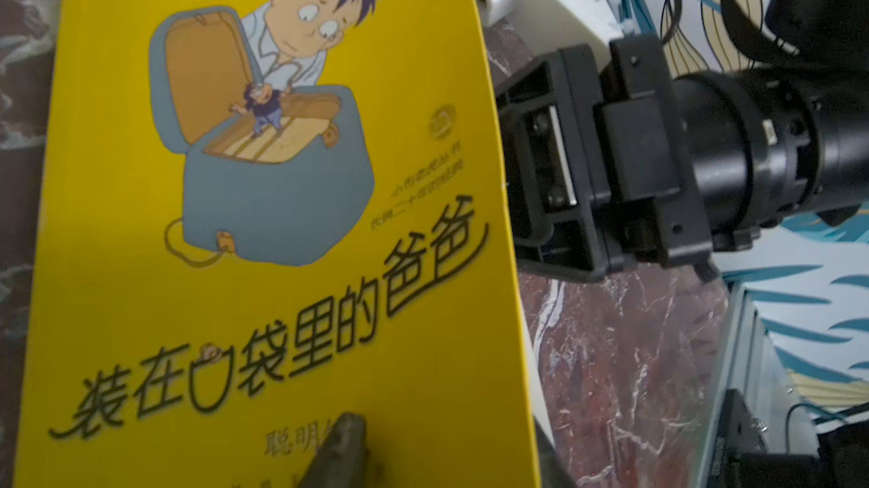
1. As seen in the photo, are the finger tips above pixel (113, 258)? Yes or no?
No.
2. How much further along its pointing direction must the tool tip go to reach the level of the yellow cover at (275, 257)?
Still 3.3 centimeters.
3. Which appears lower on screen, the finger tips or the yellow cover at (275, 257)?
The finger tips are lower in the picture.
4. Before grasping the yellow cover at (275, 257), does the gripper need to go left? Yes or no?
Yes.
